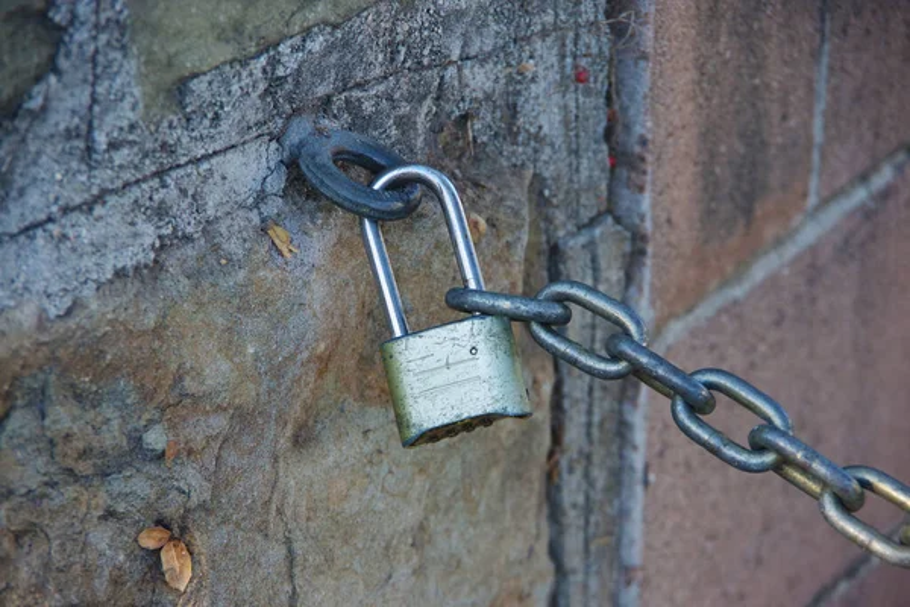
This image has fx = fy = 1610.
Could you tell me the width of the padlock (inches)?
About 1.9 inches.

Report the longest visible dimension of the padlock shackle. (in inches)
I make the padlock shackle about 2.6 inches.

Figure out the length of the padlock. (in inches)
About 4.0 inches.

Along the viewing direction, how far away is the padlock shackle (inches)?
Its depth is about 24.6 inches.

